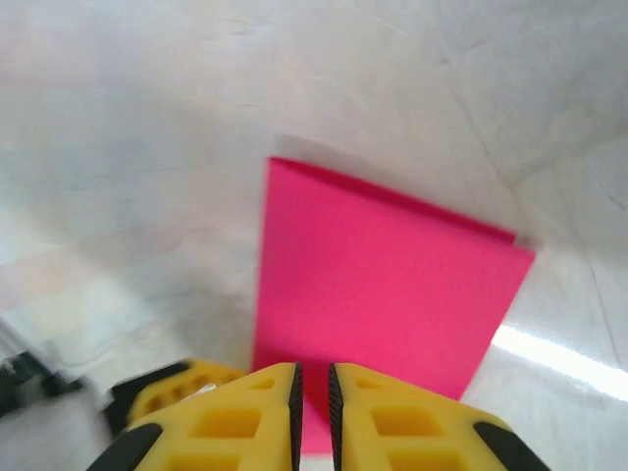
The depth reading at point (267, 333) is 0.19 m.
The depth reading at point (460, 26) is 0.11 m.
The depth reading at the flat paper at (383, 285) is 0.14 m.
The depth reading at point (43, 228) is 0.32 m.
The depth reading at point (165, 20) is 0.17 m.
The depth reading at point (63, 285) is 0.33 m.
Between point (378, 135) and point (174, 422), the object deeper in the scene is point (378, 135).
